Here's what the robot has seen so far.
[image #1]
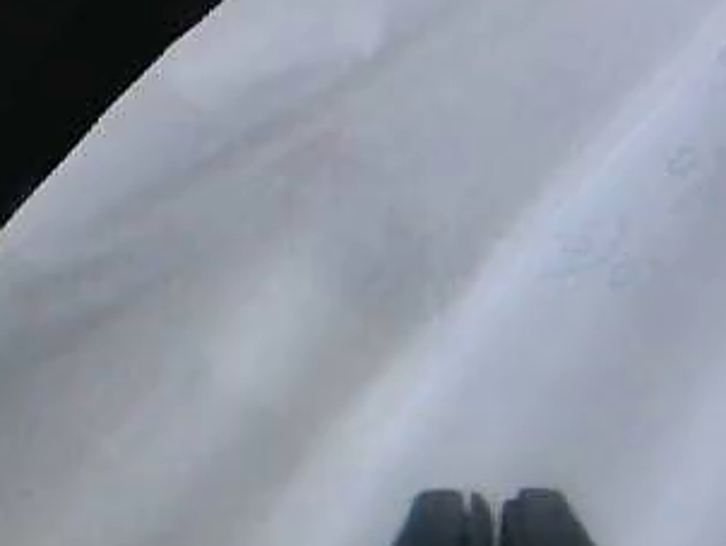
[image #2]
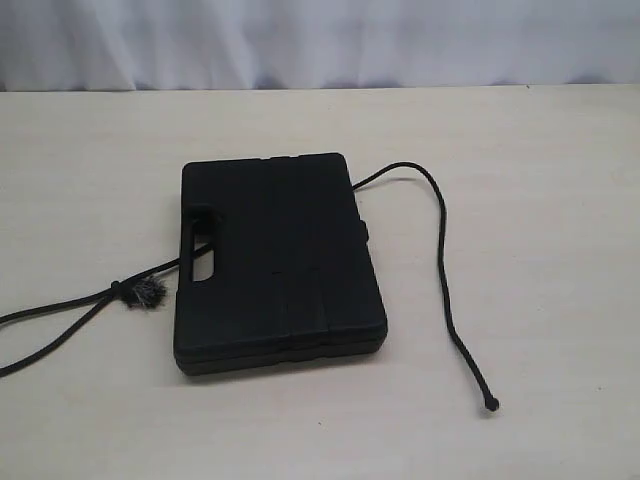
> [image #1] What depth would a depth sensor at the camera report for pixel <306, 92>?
0.627 m
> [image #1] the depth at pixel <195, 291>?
0.631 m
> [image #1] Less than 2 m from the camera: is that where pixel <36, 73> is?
yes
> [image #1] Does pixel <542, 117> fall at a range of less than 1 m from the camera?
yes
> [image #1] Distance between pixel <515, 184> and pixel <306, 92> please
0.121 m
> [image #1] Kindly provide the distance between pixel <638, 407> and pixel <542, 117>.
0.168 m
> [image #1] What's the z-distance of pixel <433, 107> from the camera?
0.630 m
